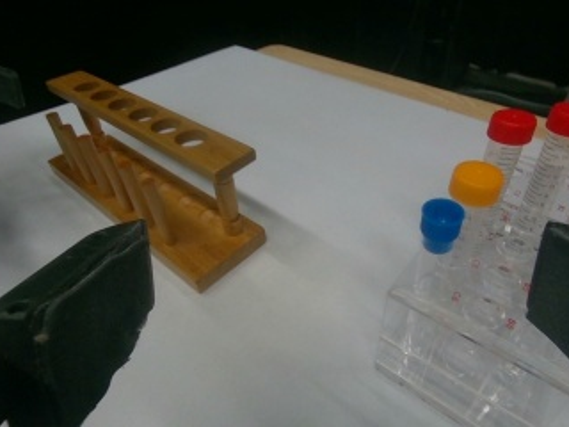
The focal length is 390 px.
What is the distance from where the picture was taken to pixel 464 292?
0.177 meters

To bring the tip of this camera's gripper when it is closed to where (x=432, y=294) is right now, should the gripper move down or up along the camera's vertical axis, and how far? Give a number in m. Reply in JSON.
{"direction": "down", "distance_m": 0.031}

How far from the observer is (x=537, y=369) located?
0.144 m

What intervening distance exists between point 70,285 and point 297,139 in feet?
1.252

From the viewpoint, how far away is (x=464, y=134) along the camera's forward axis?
41.8 cm

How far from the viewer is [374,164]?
38.2cm

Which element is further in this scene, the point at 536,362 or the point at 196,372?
the point at 196,372

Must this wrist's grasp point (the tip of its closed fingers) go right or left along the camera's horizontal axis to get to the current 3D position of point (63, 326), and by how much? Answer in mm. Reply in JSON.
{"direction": "left", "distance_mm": 46}

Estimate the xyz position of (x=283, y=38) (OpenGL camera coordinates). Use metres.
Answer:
(-0.003, 0.711, -1.565)

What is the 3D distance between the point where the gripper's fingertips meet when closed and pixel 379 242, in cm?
19.8

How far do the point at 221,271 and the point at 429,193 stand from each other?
0.196 metres

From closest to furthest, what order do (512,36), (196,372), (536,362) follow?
(536,362) < (196,372) < (512,36)

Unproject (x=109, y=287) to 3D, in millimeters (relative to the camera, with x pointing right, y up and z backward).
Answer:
(-31, -13, -70)

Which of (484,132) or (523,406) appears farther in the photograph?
(484,132)

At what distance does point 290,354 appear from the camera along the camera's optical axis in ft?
0.765

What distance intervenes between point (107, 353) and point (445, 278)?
6.22 inches

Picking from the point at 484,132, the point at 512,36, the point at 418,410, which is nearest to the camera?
the point at 418,410

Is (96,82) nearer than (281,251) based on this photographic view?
No

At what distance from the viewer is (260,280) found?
0.917 ft

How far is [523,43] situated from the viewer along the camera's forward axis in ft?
5.961

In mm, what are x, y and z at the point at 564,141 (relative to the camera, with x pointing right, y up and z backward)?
(142, 37, -189)

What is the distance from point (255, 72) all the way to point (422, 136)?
0.289m

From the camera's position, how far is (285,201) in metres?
0.346

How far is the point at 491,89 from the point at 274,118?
1798 mm

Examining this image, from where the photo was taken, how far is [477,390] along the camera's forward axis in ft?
0.588

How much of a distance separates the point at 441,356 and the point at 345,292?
9.2 cm

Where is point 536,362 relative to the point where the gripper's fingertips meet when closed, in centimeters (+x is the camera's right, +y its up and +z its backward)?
(8.5, -5.2, -3.4)
